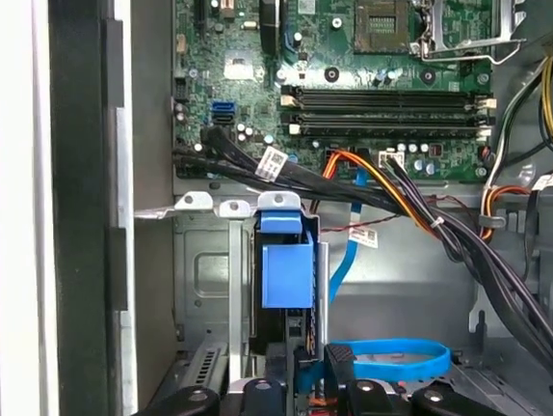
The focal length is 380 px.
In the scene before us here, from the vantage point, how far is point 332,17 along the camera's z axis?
0.295 meters

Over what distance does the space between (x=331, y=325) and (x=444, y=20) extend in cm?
26.0

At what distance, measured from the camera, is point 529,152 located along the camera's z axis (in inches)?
12.01

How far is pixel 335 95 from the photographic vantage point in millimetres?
291

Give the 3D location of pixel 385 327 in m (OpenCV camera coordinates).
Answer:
(0.093, 0.102, 0.320)

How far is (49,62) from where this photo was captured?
0.137 meters

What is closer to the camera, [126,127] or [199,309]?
[126,127]

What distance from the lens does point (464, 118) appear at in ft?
0.958

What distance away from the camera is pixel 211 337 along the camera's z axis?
313mm

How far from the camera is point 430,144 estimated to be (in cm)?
29.1

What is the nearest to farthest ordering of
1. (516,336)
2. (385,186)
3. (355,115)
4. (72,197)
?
(72,197)
(516,336)
(385,186)
(355,115)

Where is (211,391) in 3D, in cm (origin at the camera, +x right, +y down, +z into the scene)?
(-1.9, 5.4, 11.1)

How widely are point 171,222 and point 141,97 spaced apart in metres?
0.114

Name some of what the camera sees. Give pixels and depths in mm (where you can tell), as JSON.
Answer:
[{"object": "metal drive cage", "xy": [202, 277], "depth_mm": 313}, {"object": "motherboard", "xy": [361, 72], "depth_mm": 296}, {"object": "disk", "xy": [286, 265], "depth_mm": 157}, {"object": "flat blue data cable", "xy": [400, 371]}]

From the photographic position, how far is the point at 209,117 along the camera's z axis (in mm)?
295

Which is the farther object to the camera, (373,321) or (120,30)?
(373,321)

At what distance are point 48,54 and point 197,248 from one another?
197mm

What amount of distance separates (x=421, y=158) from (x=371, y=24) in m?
0.111
